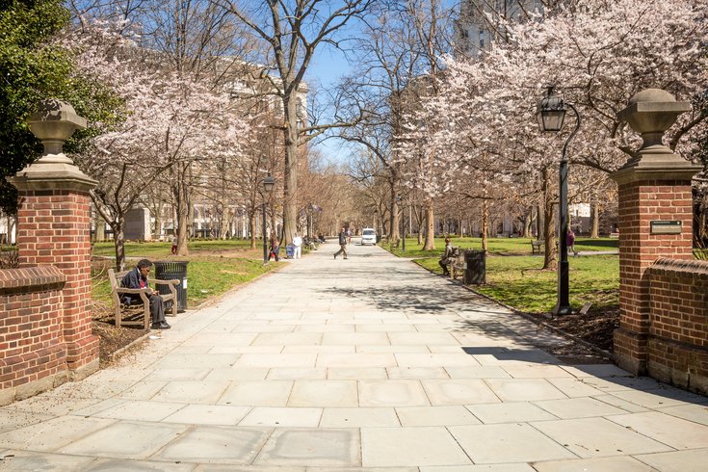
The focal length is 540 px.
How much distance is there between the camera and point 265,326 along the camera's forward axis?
10.1m

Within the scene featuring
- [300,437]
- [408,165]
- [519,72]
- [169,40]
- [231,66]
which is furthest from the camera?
[408,165]

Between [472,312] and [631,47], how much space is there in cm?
686

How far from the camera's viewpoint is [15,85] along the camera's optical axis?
866 cm

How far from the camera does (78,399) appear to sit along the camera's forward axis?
5719 mm

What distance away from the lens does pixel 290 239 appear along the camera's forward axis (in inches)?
1314

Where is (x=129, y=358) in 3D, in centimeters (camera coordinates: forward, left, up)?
(755, 311, -170)

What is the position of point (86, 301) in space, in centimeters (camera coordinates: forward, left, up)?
(676, 333, -81)

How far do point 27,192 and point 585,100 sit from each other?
37.7ft

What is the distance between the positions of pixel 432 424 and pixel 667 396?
8.78ft

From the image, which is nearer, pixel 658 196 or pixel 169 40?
pixel 658 196

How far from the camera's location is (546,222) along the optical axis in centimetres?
2041

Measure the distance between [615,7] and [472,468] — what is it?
12.3 meters

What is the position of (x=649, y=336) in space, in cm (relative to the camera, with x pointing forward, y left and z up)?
(654, -355, -121)

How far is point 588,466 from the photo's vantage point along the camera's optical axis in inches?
156

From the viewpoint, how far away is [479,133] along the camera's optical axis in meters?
16.4

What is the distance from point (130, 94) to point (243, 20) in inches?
520

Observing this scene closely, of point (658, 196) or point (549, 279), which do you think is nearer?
point (658, 196)

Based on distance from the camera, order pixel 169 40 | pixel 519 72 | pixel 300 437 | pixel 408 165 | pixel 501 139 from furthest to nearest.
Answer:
pixel 408 165 → pixel 169 40 → pixel 501 139 → pixel 519 72 → pixel 300 437

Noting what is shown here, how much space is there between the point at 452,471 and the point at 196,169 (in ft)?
134

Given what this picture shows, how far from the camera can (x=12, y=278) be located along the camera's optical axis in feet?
18.1

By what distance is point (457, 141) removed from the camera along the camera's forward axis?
17.5 meters

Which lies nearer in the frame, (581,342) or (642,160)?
(642,160)
